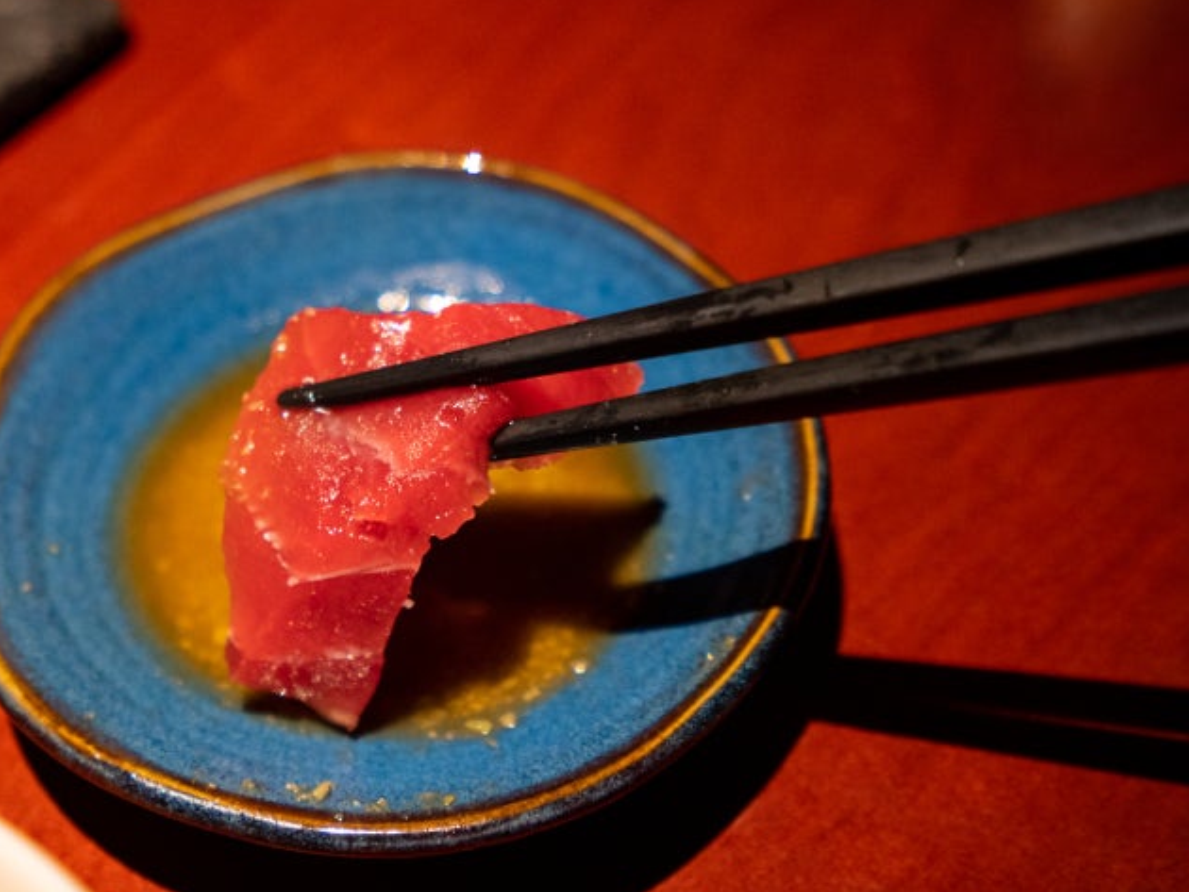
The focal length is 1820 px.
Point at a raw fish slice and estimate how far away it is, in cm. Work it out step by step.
Position in the image: (363, 493)
Endpoints: (238, 681), (484, 304)
Size in the image = sqrt((484 - 238)**2 + (681 - 304)**2) = 450 px
Real size ~ 4.6 cm
Distance = focal length * real size / size in the image = 1820 * 4.6 / 450 = 18.6 cm
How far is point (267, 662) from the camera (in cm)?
18.7
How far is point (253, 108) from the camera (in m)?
0.276
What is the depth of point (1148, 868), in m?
0.184
